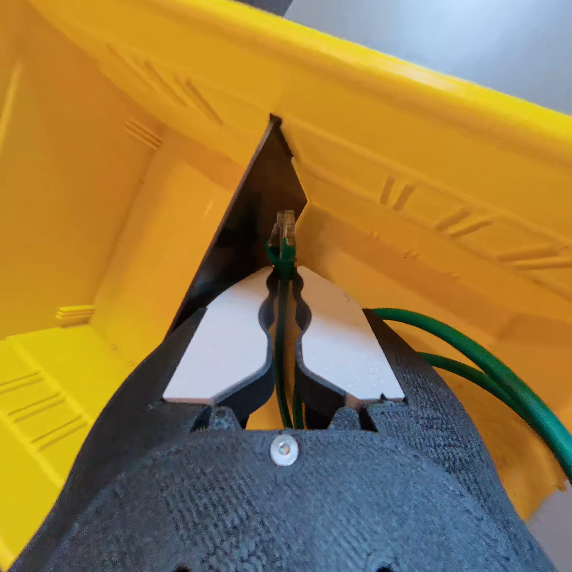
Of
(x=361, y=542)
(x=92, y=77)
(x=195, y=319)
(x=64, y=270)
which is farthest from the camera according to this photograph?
(x=64, y=270)

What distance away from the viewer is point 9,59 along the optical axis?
111mm

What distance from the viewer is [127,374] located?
0.636 feet

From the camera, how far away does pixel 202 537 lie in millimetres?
39

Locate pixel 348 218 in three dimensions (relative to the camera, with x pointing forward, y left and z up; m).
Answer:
(0.142, -0.037, 0.040)

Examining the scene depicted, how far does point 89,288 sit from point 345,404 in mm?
230

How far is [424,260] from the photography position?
13.3 cm

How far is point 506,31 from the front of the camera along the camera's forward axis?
0.402 ft

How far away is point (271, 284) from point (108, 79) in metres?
0.158

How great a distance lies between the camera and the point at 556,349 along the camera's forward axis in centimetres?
9.9

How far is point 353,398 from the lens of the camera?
0.064 meters

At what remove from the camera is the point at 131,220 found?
197 millimetres

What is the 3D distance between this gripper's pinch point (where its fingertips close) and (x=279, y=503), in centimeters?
11.2

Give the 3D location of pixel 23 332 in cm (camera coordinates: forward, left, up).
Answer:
(18.0, 19.6, -3.5)

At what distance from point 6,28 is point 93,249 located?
0.399ft

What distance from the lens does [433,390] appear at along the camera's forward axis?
0.217 feet

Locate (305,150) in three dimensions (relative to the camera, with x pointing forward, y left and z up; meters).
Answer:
(0.091, -0.008, 0.052)

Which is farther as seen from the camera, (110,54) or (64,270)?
(64,270)

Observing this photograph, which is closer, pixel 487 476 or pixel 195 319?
pixel 487 476

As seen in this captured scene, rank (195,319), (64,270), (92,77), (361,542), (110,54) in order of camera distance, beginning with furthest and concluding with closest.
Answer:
1. (64,270)
2. (92,77)
3. (110,54)
4. (195,319)
5. (361,542)

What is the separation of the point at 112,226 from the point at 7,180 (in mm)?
62

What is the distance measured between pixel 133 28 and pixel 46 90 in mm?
85

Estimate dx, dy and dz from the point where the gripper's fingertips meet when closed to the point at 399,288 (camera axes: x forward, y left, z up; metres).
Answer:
(-0.003, -0.067, -0.011)

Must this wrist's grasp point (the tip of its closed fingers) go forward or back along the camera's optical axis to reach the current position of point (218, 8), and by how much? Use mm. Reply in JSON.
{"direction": "back", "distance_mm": 86}

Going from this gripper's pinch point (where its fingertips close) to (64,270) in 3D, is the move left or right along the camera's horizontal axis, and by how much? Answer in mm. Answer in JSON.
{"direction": "left", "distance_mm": 165}

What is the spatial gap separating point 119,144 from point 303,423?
224 millimetres

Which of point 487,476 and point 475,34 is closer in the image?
point 487,476
